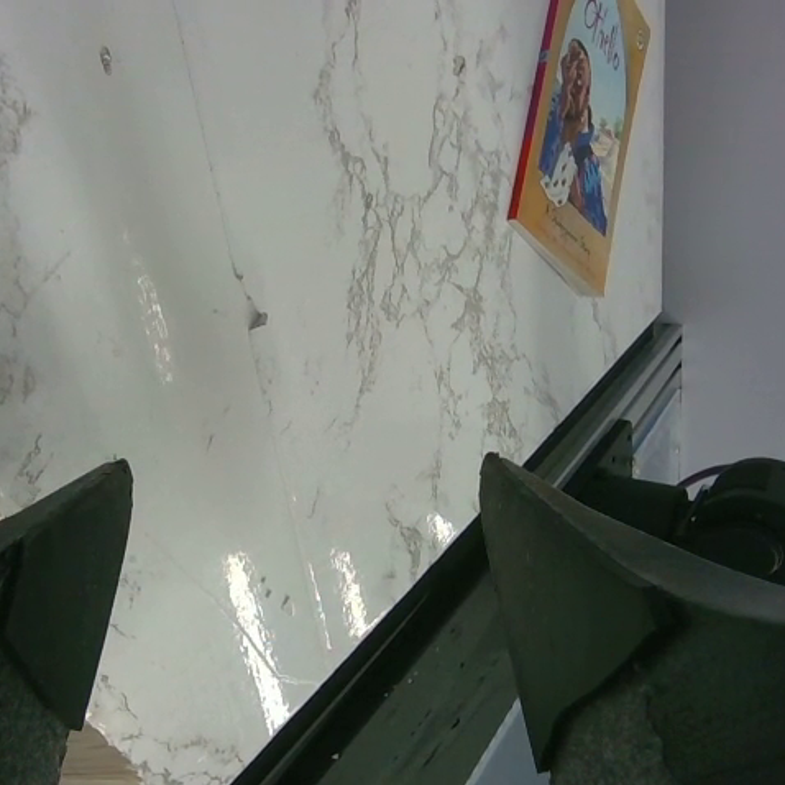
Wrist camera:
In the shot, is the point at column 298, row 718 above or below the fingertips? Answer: below
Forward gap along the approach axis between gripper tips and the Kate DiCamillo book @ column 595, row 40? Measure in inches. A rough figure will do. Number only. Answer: 13
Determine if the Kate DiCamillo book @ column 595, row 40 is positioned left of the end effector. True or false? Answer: false
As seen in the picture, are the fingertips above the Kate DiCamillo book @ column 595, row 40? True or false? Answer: false
